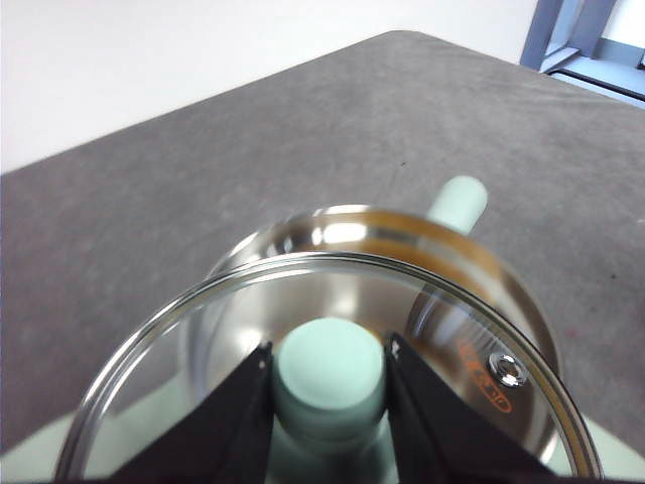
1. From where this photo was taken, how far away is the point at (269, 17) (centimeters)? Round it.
64 cm
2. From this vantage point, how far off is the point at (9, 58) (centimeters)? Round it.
45 cm
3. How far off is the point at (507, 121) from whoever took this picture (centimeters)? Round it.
61 cm
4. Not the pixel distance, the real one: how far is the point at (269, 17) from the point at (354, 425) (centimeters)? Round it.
65 cm
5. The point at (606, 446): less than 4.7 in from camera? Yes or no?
No
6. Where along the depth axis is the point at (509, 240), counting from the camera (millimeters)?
444 mm
